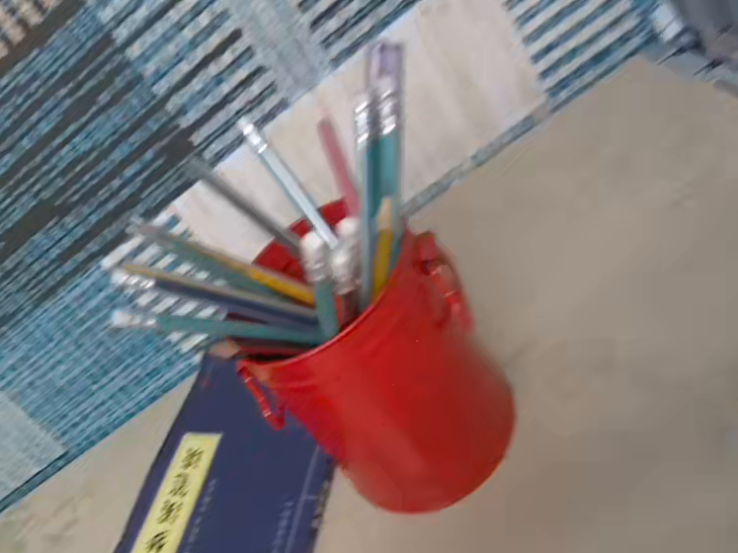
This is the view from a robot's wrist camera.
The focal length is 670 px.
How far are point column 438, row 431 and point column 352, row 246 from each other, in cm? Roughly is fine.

around 12 centimetres

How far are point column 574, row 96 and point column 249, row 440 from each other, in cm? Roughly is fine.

around 32 centimetres

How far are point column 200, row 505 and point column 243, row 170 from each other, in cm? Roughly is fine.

around 22 centimetres

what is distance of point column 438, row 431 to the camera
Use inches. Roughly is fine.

around 12 inches

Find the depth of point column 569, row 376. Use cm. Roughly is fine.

around 35 centimetres

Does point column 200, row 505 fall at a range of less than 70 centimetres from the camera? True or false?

true

